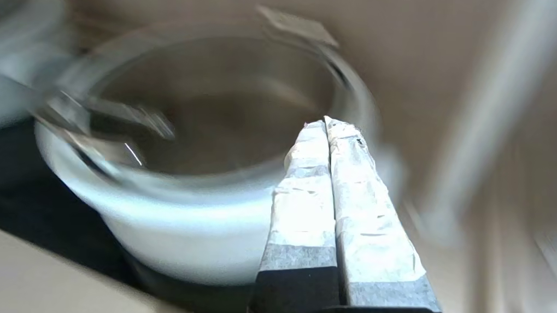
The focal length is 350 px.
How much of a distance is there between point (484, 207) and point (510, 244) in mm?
52

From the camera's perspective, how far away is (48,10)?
0.56m

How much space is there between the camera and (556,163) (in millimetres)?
469

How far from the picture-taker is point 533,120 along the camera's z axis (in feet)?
1.64

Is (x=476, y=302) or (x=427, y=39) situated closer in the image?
(x=476, y=302)

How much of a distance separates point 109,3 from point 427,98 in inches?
24.96

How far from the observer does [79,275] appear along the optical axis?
360 millimetres

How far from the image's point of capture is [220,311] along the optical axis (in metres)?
0.33

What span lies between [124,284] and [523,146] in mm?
551

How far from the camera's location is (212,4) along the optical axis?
61.0 cm

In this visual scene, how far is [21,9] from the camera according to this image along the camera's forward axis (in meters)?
0.54

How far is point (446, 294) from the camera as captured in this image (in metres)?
0.33

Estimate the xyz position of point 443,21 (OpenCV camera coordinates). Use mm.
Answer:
(223, -184, 457)

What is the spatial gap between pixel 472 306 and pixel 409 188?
14.5cm

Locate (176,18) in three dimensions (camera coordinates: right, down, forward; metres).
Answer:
(-0.192, -0.261, 0.664)

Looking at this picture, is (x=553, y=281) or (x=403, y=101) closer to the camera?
(x=553, y=281)

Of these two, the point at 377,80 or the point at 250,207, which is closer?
the point at 250,207
